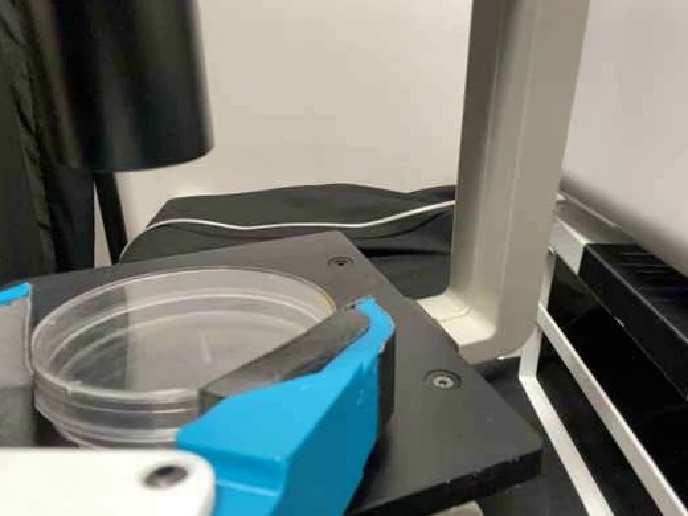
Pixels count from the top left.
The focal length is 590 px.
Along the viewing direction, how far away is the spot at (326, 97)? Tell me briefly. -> It's 90.0 cm away.
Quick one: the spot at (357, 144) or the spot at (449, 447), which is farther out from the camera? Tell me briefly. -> That would be the spot at (357, 144).
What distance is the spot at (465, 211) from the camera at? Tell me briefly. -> Roughly 25.4 cm from the viewpoint.
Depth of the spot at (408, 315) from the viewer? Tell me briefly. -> 23.7 cm or so.
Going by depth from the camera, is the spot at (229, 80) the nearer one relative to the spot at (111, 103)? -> nope
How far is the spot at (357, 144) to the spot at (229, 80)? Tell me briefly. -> About 21.4 cm.
